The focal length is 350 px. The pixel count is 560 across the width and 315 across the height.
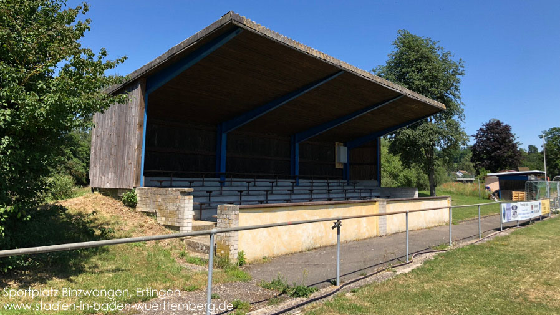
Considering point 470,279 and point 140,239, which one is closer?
point 140,239

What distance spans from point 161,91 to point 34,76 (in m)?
6.73

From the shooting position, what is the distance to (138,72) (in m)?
11.4

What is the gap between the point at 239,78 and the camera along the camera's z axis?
12844 millimetres

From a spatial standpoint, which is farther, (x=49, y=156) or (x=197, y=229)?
(x=197, y=229)

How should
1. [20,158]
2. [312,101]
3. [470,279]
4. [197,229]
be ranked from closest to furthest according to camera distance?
[20,158] < [470,279] < [197,229] < [312,101]

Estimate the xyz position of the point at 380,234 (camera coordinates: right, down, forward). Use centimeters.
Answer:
(346, 267, 1209)

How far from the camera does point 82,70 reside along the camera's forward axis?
681 cm

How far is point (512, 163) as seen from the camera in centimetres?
5500

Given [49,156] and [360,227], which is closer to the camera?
[49,156]

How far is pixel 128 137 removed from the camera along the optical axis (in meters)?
11.6

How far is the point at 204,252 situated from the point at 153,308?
3.59 metres

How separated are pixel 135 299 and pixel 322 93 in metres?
11.9

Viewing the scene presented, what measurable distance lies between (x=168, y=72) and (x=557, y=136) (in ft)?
238

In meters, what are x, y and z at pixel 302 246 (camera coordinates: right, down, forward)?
(0.58, 2.30, 9.09)

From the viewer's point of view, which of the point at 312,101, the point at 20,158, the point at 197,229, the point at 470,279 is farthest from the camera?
the point at 312,101

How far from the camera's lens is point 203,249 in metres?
8.46

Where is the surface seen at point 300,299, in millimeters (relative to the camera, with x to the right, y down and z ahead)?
(324, 2203, 5418)

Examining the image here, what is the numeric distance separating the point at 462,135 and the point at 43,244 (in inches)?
1086

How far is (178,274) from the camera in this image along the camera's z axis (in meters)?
6.48

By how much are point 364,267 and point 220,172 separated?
10655 millimetres

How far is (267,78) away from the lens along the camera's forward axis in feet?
43.2

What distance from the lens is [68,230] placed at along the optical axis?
26.9ft
